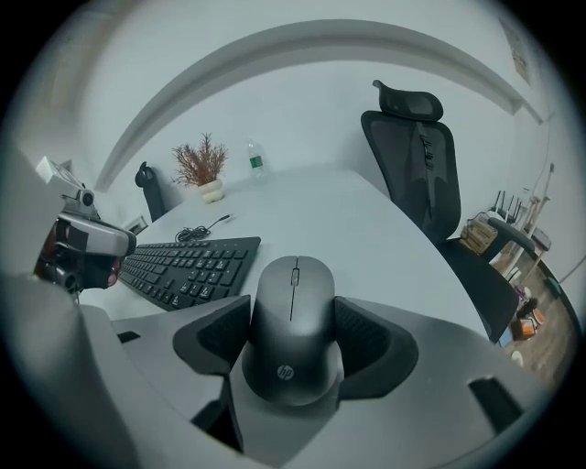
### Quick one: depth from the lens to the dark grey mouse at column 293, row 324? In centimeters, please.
7.7

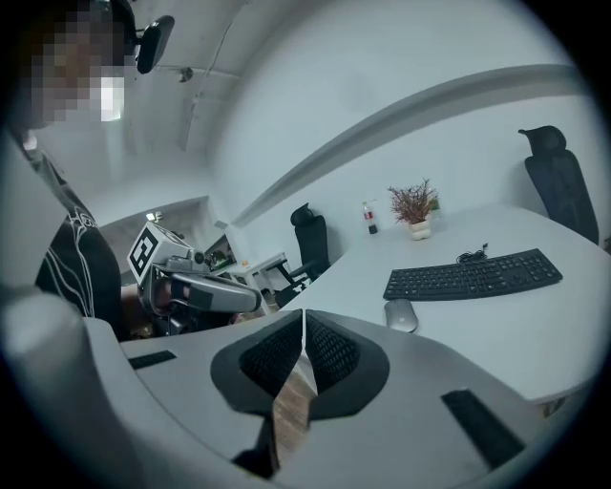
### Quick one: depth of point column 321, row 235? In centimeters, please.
121.9

